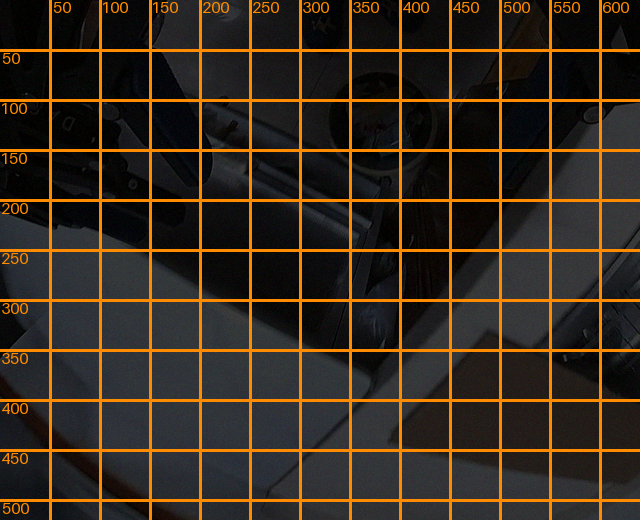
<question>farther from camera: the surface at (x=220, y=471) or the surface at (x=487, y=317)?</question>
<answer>surface at (x=220, y=471)</answer>
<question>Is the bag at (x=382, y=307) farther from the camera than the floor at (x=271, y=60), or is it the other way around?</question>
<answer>floor</answer>
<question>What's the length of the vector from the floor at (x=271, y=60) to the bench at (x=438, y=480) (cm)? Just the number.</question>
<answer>107.6</answer>
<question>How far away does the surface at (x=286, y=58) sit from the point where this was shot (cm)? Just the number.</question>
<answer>85.0</answer>
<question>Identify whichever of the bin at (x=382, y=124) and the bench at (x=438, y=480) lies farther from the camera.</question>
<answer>bin</answer>
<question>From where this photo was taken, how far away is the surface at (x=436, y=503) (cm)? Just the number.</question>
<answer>39.4</answer>
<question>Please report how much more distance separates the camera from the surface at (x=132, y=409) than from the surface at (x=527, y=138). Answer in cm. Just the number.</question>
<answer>39.1</answer>
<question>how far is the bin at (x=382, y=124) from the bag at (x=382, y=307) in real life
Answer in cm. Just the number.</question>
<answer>57.0</answer>
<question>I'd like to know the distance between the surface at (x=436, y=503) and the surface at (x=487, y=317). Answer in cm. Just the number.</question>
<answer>38.3</answer>
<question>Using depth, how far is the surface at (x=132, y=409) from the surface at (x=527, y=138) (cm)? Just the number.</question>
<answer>62.2</answer>
